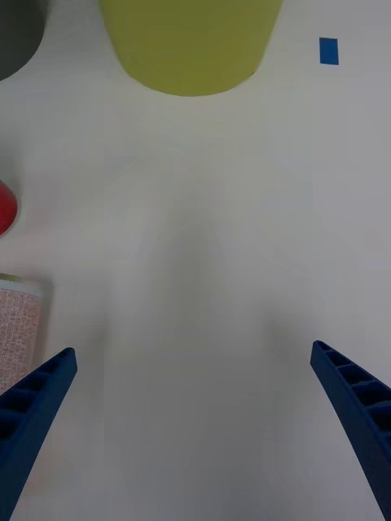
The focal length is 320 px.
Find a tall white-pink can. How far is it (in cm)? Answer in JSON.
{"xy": [16, 326], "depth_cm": 19.1}
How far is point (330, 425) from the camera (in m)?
0.213
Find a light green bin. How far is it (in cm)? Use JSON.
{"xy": [191, 41], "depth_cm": 24.9}
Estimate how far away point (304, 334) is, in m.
0.232
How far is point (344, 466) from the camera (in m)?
0.206
